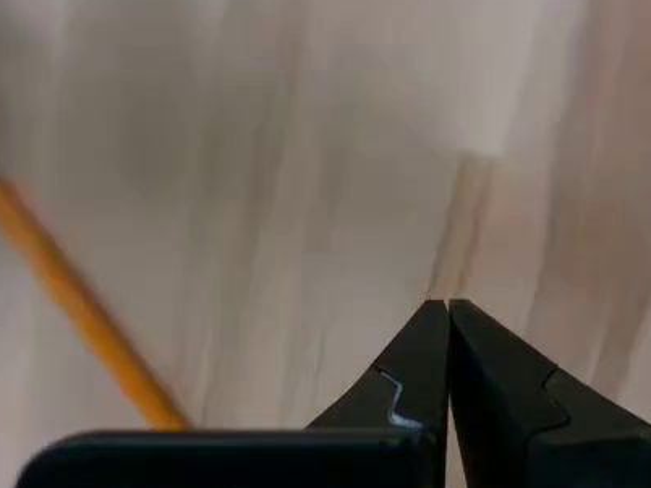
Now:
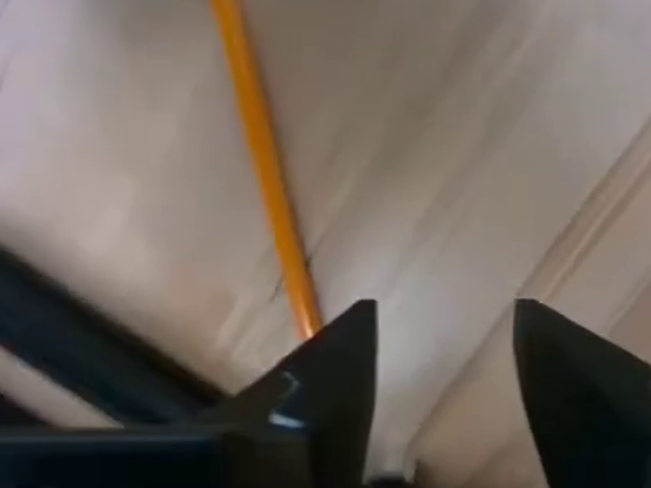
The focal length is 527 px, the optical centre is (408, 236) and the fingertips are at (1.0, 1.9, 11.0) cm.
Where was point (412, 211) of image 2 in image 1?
[275, 353]
